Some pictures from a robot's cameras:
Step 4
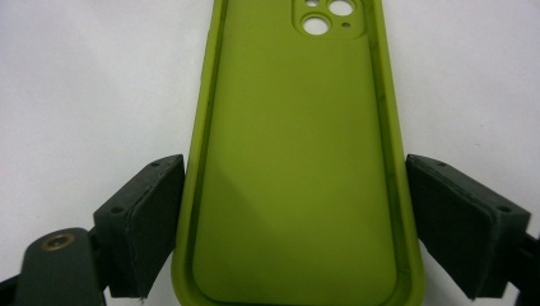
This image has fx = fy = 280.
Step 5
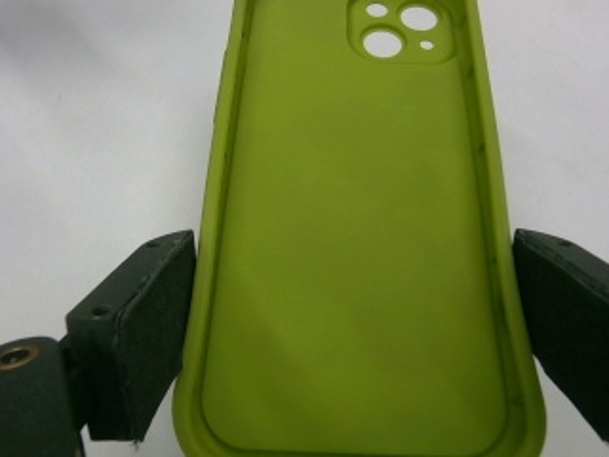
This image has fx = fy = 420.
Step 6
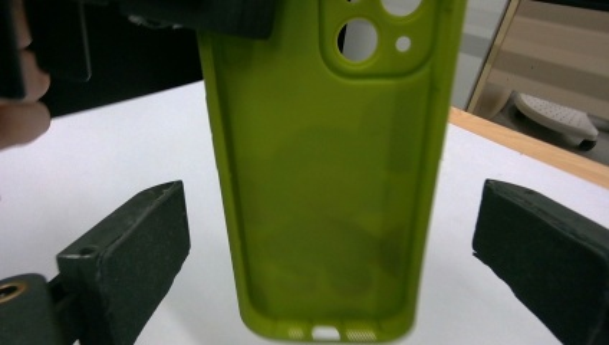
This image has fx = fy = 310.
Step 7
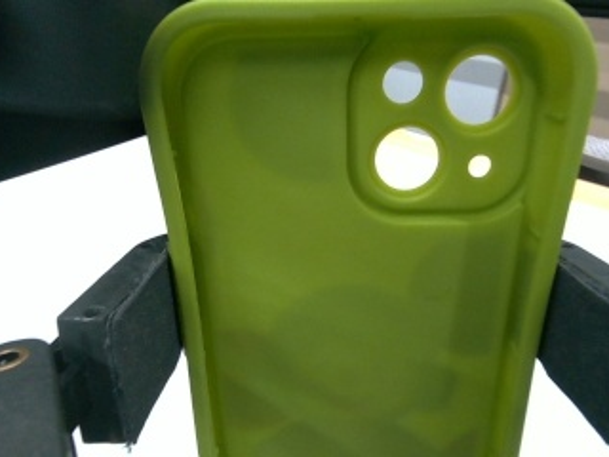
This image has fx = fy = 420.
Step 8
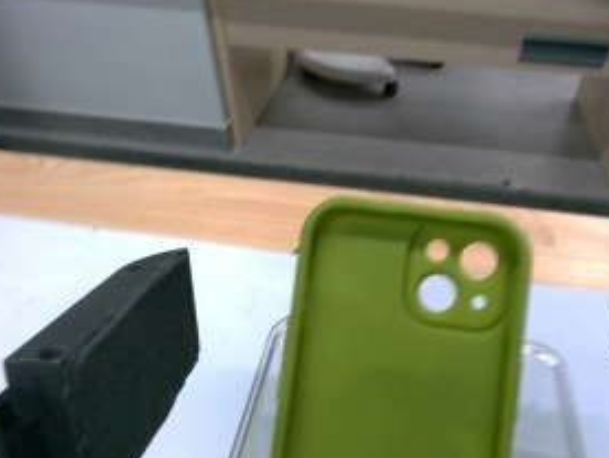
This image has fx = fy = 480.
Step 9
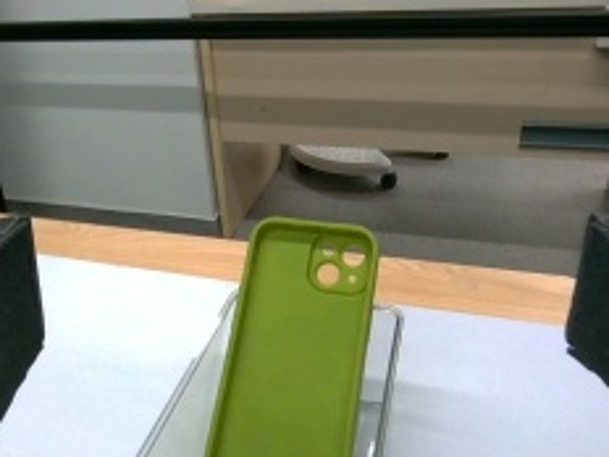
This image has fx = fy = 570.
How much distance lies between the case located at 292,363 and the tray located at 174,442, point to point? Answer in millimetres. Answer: 78
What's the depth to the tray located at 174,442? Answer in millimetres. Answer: 268
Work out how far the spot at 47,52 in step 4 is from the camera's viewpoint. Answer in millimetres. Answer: 130
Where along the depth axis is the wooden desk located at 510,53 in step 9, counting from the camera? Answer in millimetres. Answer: 1312
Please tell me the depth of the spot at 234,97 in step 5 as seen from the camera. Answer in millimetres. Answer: 103
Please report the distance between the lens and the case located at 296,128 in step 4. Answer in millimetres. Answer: 95
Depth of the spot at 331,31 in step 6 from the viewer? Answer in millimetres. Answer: 82
